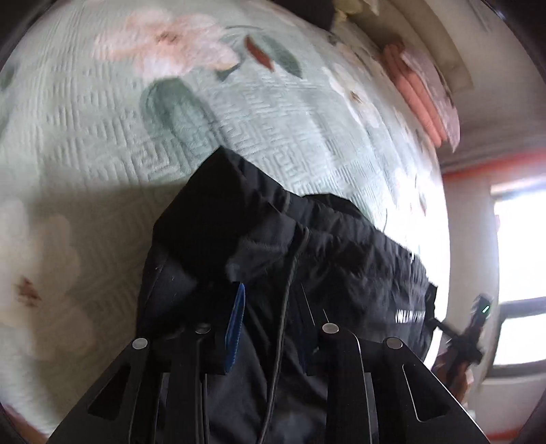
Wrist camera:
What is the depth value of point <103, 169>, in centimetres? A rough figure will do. 13 cm.
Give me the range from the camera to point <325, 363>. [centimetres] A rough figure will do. 7 cm.
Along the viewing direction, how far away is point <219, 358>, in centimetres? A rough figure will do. 6 cm.
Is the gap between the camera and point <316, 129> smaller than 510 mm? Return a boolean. True
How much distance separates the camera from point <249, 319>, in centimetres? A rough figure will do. 16 cm.
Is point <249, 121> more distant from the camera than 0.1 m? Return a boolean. True
